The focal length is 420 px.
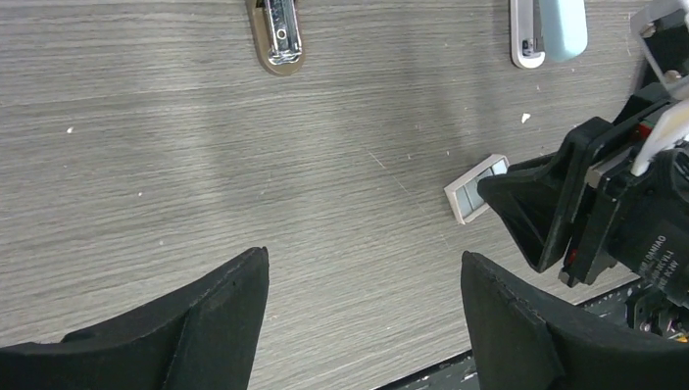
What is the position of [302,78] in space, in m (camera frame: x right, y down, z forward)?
(-0.026, -0.072, 0.267)

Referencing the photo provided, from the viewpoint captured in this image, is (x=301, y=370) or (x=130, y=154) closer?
(x=130, y=154)

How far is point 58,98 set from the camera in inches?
8.69

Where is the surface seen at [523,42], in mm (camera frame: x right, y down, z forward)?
(140, -118, 322)

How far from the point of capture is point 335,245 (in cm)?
29.3

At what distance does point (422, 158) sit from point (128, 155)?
0.19 m

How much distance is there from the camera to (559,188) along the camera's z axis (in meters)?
0.22

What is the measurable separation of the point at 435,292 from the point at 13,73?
29.5cm

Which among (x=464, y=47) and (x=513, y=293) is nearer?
(x=513, y=293)

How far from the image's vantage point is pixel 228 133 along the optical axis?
0.26 meters

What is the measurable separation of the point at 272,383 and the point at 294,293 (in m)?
0.07

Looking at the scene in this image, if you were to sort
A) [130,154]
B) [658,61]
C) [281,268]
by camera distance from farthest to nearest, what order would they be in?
1. [281,268]
2. [130,154]
3. [658,61]

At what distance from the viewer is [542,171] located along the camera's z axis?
0.22m

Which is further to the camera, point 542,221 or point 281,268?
point 281,268

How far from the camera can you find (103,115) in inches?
9.02

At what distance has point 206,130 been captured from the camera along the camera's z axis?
25.0 centimetres

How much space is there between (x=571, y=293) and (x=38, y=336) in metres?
0.42

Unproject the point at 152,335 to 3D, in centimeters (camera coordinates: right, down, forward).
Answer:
(-3.2, 2.4, 7.3)

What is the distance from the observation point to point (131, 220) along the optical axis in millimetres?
241

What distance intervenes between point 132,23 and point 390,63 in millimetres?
154

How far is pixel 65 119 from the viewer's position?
0.732 ft

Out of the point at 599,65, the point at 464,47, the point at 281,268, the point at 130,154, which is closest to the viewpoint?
the point at 130,154

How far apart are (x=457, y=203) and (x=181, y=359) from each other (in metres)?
0.27
